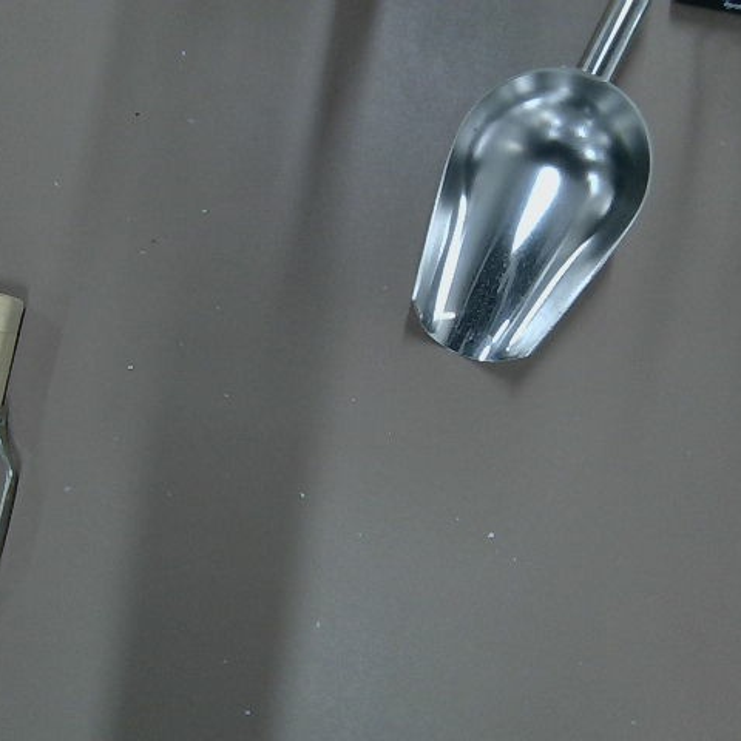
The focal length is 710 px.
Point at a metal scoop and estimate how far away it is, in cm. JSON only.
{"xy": [542, 189], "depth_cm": 36.1}
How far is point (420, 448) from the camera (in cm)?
38.3
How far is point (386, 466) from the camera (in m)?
0.383
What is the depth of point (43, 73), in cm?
40.5
